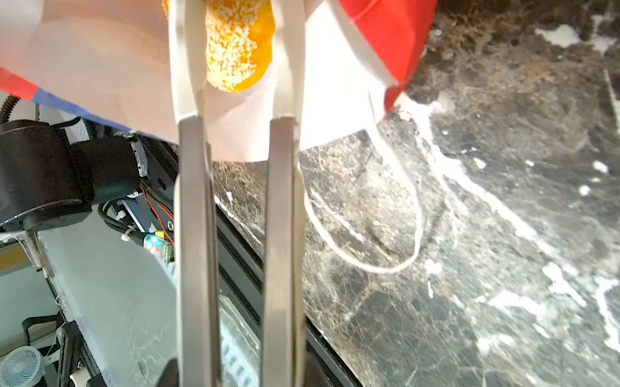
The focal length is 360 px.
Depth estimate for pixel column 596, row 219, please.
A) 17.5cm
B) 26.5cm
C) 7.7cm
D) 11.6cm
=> A)
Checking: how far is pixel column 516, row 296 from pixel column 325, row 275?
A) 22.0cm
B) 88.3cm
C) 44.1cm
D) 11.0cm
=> D)
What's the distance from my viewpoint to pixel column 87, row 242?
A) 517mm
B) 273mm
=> A)
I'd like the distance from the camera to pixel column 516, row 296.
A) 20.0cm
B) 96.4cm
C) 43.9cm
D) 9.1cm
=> A)
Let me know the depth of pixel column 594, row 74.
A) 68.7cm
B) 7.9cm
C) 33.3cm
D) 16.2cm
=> D)
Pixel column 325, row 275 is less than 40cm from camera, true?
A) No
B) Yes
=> B)
